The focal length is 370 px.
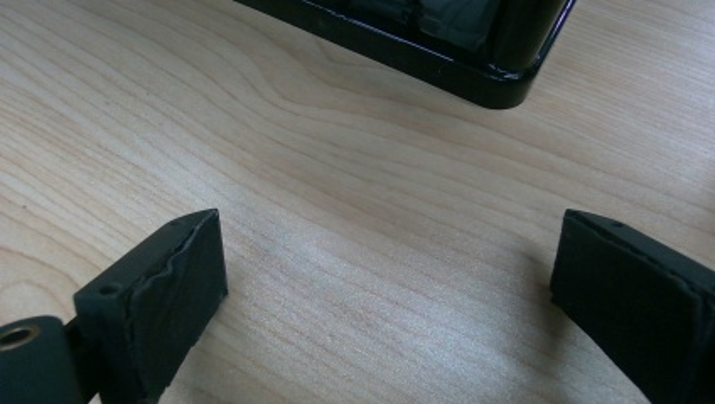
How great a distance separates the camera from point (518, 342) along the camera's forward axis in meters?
0.091

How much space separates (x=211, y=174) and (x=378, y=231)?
0.055 metres

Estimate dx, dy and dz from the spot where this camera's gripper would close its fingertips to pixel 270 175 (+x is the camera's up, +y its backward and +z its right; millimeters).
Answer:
(14, -1, -35)

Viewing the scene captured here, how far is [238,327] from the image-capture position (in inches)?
3.64

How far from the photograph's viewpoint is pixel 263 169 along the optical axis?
115mm

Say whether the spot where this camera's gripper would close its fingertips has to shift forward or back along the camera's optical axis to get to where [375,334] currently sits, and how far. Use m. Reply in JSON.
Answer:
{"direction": "back", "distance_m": 0.021}

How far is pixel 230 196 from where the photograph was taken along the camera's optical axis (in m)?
0.110

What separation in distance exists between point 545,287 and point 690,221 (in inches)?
1.99

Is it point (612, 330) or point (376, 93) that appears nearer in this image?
point (612, 330)

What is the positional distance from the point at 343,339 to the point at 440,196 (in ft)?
0.163

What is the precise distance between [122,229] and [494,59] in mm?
124

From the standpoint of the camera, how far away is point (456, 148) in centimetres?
11.8

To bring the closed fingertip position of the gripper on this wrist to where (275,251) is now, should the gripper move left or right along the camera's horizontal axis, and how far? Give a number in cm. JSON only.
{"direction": "left", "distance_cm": 3.1}

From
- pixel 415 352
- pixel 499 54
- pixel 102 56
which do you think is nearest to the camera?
pixel 415 352

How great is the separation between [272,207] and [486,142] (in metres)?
0.071

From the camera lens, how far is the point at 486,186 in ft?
0.366

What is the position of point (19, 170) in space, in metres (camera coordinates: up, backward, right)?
(0.010, -0.115, -0.107)

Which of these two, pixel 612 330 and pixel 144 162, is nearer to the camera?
pixel 612 330

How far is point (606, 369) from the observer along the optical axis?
0.087 m

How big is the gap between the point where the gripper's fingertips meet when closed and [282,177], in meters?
0.035

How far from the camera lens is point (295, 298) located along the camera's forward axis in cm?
9.6

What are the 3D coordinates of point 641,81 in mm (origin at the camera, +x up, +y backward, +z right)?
(44, -132, 103)

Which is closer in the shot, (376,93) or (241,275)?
(241,275)

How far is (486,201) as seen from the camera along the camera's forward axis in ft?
0.358

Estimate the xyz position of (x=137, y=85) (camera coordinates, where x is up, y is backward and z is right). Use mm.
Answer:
(42, -132, -80)

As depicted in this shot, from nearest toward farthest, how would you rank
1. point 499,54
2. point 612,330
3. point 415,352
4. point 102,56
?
point 612,330
point 415,352
point 499,54
point 102,56

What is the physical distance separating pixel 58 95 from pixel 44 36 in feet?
0.118
